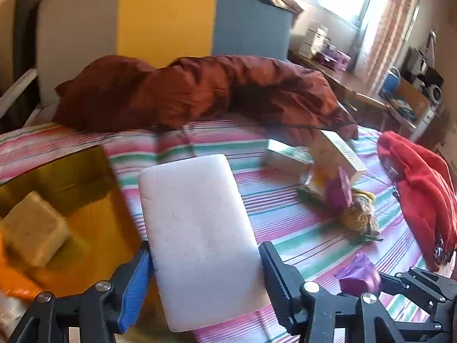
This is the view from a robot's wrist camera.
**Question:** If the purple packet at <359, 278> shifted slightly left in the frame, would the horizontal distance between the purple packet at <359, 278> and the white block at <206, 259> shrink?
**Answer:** yes

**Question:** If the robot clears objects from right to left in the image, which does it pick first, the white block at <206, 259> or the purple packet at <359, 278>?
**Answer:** the purple packet

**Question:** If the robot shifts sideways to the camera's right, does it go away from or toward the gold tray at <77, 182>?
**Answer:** away from

